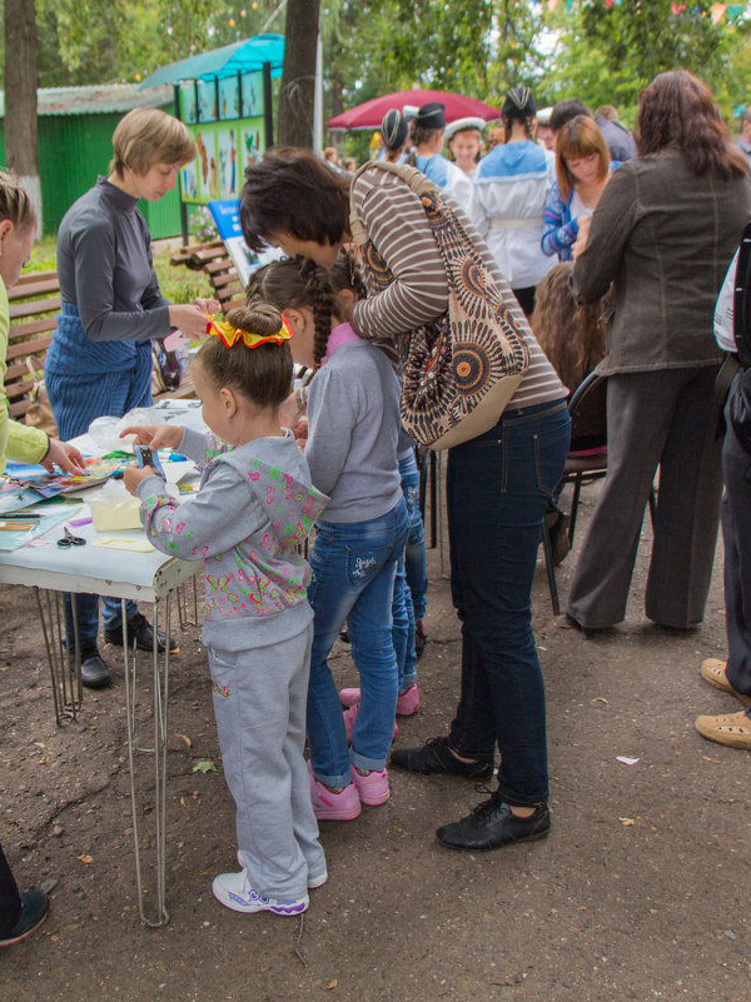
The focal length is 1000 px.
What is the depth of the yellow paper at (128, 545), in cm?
228.9
